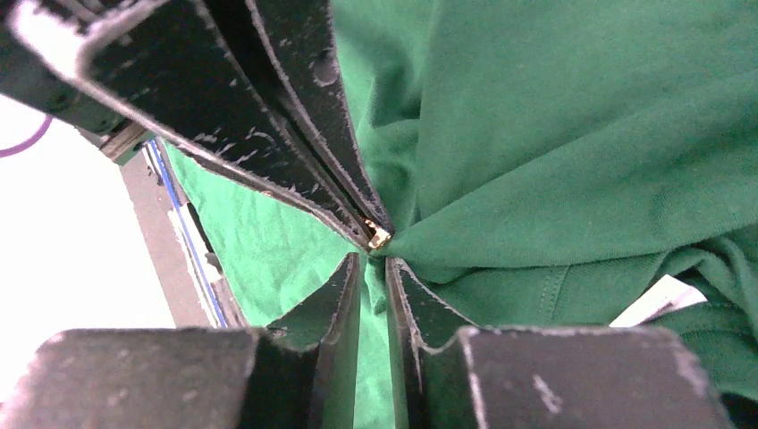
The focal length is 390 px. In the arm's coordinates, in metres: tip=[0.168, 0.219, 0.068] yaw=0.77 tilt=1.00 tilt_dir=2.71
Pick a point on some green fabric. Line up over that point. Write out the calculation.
Green fabric: at (556, 115)
Where the gripper would land: (429, 250)
Gap right in the image ≈ 0.063 m
Gap up in the image ≈ 0.055 m
Image right, in the arm's axes = (cos(yaw), sin(yaw)) = (cos(0.77), sin(0.77)) = (0.718, 0.696)
Image up, in the arm's axes = (-sin(yaw), cos(yaw)) = (-0.696, 0.718)
Move = gap right · image right + gap up · image up = 0.063 · (0.718, 0.696) + 0.055 · (-0.696, 0.718) = (0.007, 0.083) m
Goal = tip + move = (0.168, 0.219) + (0.007, 0.083) = (0.175, 0.302) m
Length of the move = √(0.007² + 0.083²) = 0.083 m
Lined up before moving (within 0.02 m)? 0.083 ≥ 0.02, so no
